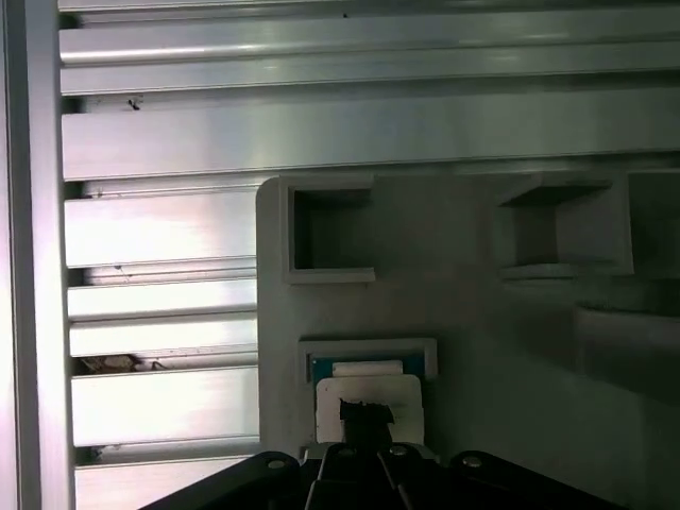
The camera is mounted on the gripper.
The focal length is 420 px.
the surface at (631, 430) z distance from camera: 0.187 metres
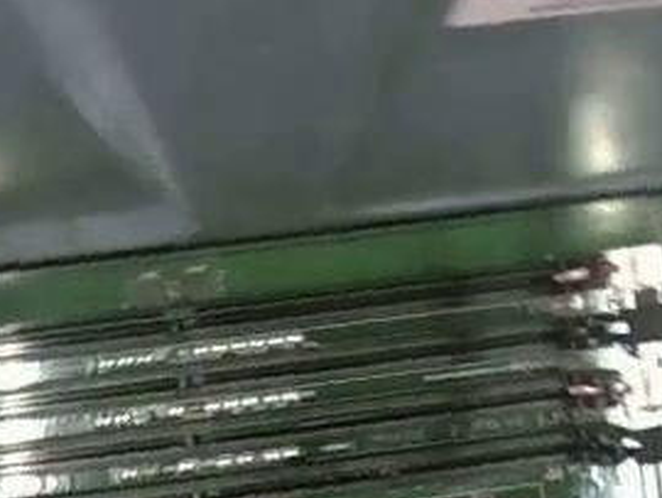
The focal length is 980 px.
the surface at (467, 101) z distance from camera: 0.106 metres
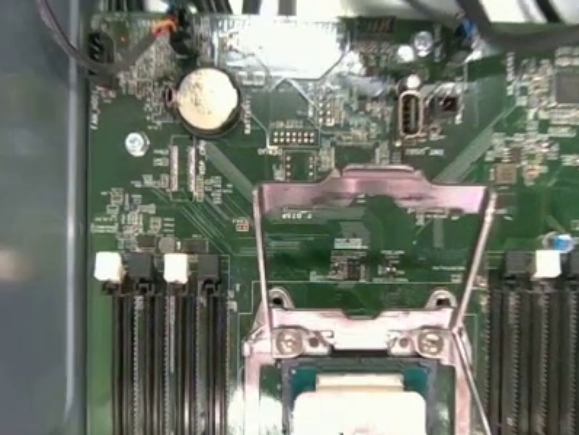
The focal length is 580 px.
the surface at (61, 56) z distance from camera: 0.188 metres
